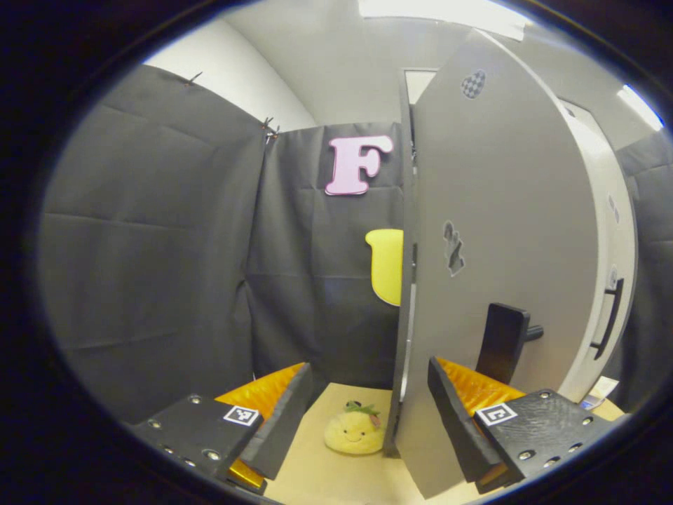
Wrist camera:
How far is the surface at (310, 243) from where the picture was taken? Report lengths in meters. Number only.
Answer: 0.769
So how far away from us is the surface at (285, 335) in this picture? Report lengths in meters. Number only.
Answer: 0.780
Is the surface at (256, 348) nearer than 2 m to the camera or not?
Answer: Yes
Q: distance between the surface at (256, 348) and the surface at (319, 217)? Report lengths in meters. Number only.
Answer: 0.647
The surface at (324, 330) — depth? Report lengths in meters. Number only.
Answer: 0.747
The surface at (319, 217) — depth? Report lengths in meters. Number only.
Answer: 0.763
